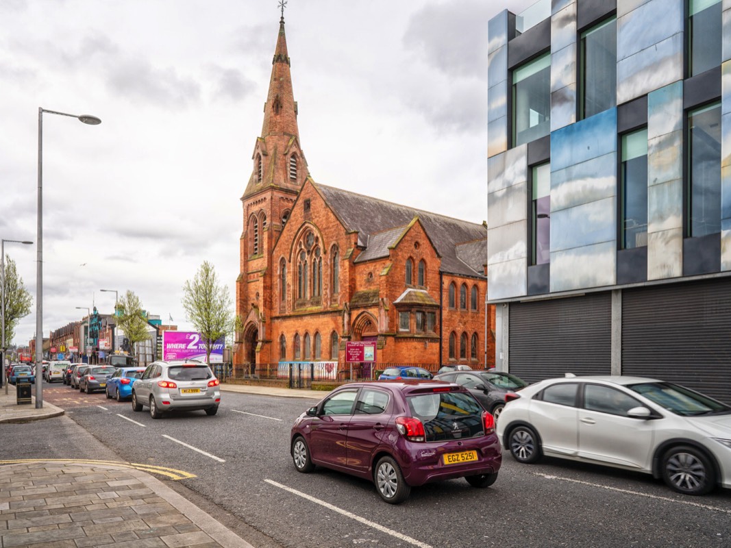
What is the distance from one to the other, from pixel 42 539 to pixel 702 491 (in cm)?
753

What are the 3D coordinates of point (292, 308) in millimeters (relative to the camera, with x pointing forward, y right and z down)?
(47424, -5984, 2849)

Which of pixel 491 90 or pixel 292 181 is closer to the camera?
pixel 491 90

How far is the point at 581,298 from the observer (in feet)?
59.7

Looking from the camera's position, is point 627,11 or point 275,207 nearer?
point 627,11

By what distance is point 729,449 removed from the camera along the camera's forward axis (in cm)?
715

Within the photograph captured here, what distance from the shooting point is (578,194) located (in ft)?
59.2

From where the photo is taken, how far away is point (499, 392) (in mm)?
14544

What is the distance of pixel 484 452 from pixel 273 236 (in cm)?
4481

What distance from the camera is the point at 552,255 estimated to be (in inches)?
739

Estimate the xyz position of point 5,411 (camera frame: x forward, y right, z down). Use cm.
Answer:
(1833, -1161, 443)

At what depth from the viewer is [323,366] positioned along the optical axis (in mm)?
41341

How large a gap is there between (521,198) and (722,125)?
22.0 ft

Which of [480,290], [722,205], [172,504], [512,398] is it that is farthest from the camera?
[480,290]

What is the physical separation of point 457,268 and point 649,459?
38.9 metres

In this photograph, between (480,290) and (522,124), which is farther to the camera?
(480,290)

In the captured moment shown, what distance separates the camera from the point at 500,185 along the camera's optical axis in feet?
69.3

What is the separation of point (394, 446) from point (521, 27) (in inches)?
747

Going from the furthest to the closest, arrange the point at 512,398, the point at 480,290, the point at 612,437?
1. the point at 480,290
2. the point at 512,398
3. the point at 612,437

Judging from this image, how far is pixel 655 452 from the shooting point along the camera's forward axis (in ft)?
25.8

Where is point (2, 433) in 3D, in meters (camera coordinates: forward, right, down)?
(13.32, -8.50, 3.74)

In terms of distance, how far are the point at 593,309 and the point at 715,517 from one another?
11.9m

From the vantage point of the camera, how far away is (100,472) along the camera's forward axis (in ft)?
27.6
